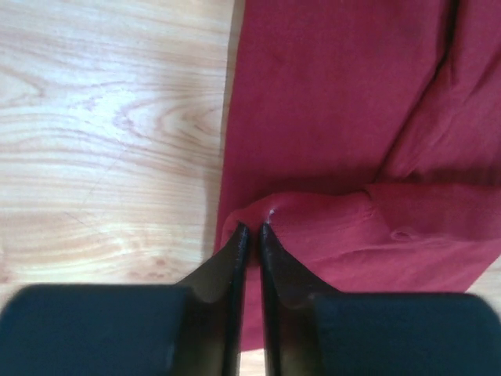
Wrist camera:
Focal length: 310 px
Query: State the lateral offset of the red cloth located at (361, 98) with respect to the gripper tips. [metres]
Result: Right by 0.06 m.
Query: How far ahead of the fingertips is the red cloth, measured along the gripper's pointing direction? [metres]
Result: 0.06 m.
